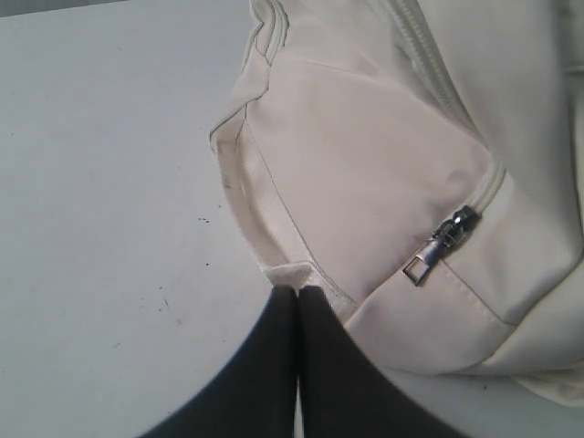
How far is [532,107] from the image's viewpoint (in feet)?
0.433

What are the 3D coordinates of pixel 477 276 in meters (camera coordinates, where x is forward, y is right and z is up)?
(0.184, 0.076, -0.032)

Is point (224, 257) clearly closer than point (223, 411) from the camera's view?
No

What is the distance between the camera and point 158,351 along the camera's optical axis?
245 millimetres

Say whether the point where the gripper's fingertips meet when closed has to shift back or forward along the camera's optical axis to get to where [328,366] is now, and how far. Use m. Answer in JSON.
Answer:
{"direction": "back", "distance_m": 0.041}

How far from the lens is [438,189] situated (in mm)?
203

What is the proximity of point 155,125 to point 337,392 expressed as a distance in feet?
1.233

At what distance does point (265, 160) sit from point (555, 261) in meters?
0.186

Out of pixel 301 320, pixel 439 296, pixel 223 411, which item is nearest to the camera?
pixel 223 411

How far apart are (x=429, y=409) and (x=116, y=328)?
17.2 centimetres

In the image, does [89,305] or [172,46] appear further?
[172,46]

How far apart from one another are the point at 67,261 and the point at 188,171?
10.8 centimetres

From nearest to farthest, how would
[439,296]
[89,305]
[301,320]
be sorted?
[301,320]
[439,296]
[89,305]

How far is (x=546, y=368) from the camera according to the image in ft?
0.620

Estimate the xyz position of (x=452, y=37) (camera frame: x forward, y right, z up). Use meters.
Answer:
(0.134, 0.048, 0.048)

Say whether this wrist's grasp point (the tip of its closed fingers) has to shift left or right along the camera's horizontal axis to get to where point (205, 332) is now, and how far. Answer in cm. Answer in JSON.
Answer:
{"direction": "left", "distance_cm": 4.9}

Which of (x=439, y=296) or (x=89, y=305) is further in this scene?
(x=89, y=305)

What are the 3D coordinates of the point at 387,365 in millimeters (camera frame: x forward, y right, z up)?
(235, 50, -87)

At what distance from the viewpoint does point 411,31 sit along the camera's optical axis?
13.9 centimetres

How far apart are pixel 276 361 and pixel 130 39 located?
55.2 centimetres

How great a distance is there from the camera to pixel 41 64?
1.725 ft

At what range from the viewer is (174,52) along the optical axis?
1.676ft

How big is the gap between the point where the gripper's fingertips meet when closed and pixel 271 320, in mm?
26

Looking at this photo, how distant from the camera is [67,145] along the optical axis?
1.307 ft

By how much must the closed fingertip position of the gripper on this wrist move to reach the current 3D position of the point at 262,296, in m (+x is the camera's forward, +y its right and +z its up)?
(0.144, -0.018, -0.025)

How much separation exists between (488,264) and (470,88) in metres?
0.077

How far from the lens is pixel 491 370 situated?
19.8cm
